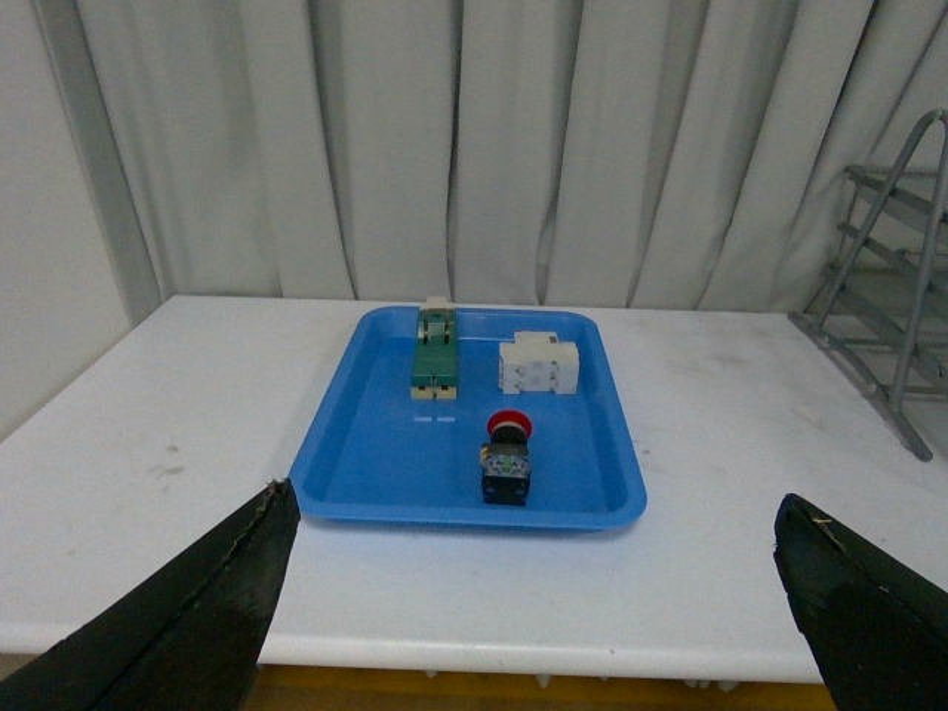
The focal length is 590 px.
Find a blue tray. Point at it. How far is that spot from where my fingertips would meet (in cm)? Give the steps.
Where the fingertips would meet: pixel (525, 488), depth ≈ 10.2 cm
Blue tray: pixel (387, 455), depth ≈ 50.8 cm
Forward = object depth - fingertip depth = 50.8 - 10.2 = 40.6 cm
Right of the fingertips ≈ -8.3 cm
Down from the fingertips ≈ 5.7 cm
Total distance = √(forward² + right² + down²) = √(40.6² + (-8.3)² + 5.7²) = 41.8 cm
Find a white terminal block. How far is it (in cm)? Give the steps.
Location: (538, 363)
Edge pixels: (499, 362), (578, 362)
Apparent size = 578 - 499 = 79 px
Real size ≈ 7.6 cm
Distance from the camera = focal length · real size / apparent size = 590 · 7.6 / 79 = 56.8 cm
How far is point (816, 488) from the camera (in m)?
0.479
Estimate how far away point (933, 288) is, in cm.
51.1
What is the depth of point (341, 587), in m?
0.391
